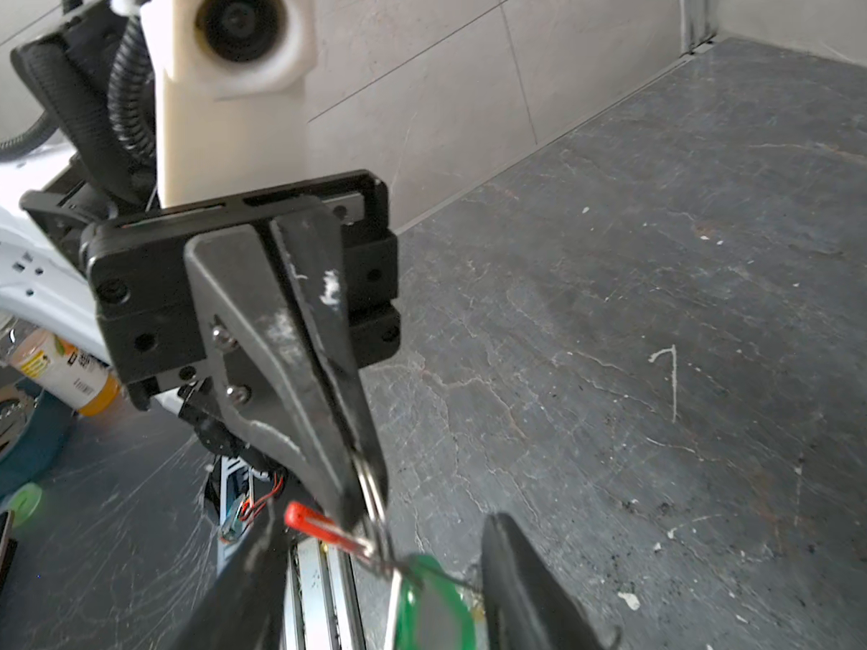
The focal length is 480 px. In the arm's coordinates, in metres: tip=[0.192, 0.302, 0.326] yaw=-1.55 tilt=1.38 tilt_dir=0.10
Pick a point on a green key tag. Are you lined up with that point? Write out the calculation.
Green key tag: pixel (431, 641)
Spot straight below the gripper: (408, 566)
Gap right in the image ~ 0.000 m
Gap up in the image ~ -0.010 m
Image right, in the arm's axes = (cos(yaw), sin(yaw)) = (cos(-1.55), sin(-1.55)) = (0.021, -1.000)
Image up, in the arm's axes = (-sin(yaw), cos(yaw)) = (1.000, 0.021)
Move = gap right * image right + gap up * image up = 0.000 * (0.021, -1.000) + (-0.010) * (1.000, 0.021) = (-0.010, 0.000) m
Target = tip + move = (0.192, 0.302) + (-0.010, 0.000) = (0.182, 0.302) m
Distance to move = sqrt((-0.010)**2 + 0.000**2) = 0.010 m
Lined up (within 0.02 m)? 0.010 < 0.02, so yes
